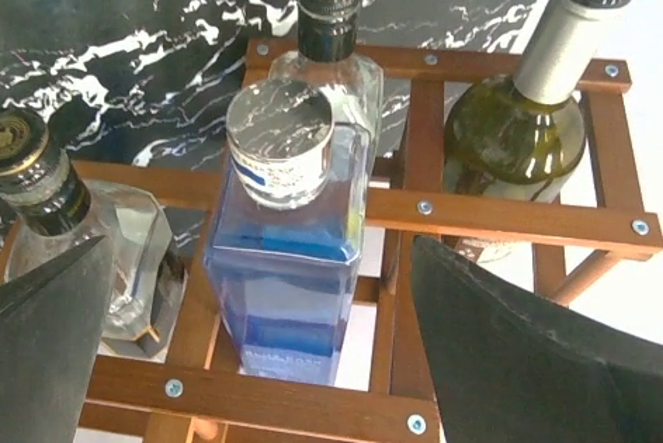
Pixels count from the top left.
left or right for the wine rack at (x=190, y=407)
Left.
Distance of the black-capped bottle at (x=65, y=210) from the lens? No need to be exact. Write numbers in words.
Twenty-two centimetres.
How far do I need to slide sideways to line up with the black-capped bottle at (x=65, y=210)? No need to be exact. Write numbers in words.
Eight centimetres to the left.
Give the along-axis distance from the fingertip plane to the green wine bottle at (x=514, y=130). No need to be exact. Write numbers in words.
Twelve centimetres.
